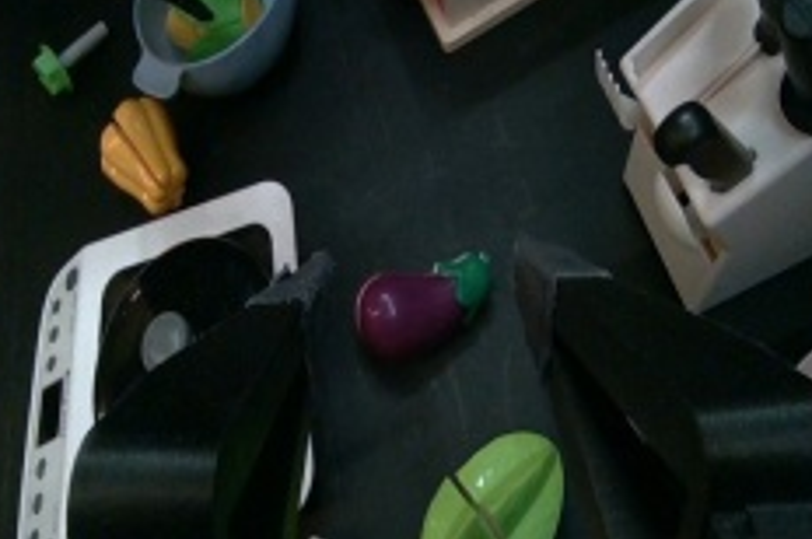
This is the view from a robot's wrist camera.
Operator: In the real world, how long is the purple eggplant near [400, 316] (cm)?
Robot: around 7.6 cm
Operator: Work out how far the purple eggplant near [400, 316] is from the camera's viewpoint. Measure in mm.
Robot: 309 mm from the camera.
